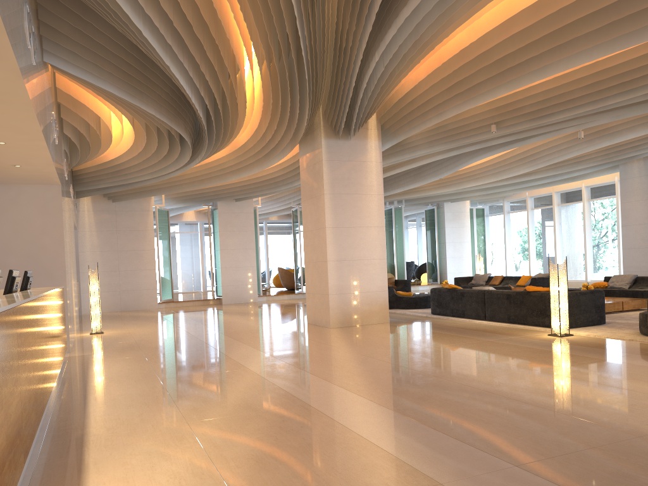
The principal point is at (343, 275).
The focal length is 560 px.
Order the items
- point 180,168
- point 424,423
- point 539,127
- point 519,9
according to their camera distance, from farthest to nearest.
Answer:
1. point 180,168
2. point 539,127
3. point 519,9
4. point 424,423

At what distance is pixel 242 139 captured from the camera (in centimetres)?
1233

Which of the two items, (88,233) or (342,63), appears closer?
(342,63)

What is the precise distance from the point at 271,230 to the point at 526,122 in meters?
19.0

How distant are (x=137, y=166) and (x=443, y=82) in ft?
26.9

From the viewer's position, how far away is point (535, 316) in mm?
9165

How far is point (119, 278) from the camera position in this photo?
714 inches

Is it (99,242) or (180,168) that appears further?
(99,242)

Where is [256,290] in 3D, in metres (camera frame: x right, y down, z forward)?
(-3.05, 0.52, 19.68)

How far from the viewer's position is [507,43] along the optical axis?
7.10 metres

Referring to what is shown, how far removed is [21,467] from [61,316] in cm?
438

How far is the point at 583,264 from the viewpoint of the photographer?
19.9 m

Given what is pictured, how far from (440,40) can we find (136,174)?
927cm

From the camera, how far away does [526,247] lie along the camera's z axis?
22416 millimetres

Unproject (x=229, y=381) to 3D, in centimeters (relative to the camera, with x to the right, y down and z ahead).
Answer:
(-120, 112, 592)

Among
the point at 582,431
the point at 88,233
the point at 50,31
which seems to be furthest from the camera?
the point at 88,233

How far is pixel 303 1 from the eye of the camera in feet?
18.1

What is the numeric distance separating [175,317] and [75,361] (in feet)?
22.5

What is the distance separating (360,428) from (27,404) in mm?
2123

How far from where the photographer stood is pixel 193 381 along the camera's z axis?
5.98 m

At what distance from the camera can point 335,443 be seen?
370 cm

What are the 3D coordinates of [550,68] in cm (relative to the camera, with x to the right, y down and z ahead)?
(269, -269, 729)

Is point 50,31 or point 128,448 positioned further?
point 50,31
